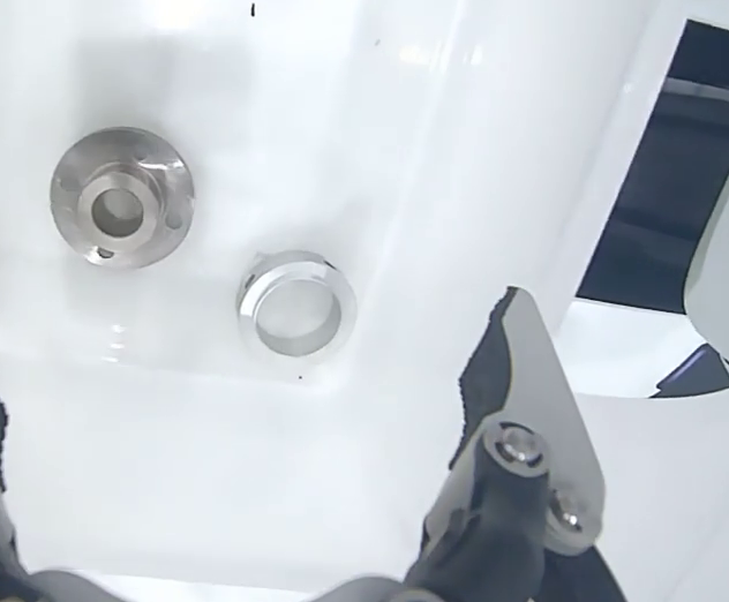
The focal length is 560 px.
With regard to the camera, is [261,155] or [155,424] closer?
[261,155]

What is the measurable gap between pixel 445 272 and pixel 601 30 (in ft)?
0.37

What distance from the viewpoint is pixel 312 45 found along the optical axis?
20.2 cm

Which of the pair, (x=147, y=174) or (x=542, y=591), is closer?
(x=542, y=591)

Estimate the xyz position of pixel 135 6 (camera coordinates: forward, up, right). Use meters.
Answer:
(0.176, 0.105, -0.078)

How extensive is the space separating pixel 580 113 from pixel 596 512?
19.7 cm

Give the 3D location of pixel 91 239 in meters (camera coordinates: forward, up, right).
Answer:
(0.183, 0.022, -0.097)

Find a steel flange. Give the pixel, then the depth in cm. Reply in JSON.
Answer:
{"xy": [120, 197], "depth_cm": 18.7}

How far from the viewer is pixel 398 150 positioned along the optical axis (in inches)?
9.04

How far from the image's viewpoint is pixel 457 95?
0.23 metres

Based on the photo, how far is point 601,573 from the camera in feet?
0.29

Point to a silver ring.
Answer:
(298, 318)

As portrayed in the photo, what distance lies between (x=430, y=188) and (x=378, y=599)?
7.57 inches

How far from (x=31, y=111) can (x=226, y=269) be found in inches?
3.92

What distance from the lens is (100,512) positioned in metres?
0.26

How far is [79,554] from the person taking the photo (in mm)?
270

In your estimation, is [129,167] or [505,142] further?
[505,142]

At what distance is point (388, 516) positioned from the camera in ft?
1.03

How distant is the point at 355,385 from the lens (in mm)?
272
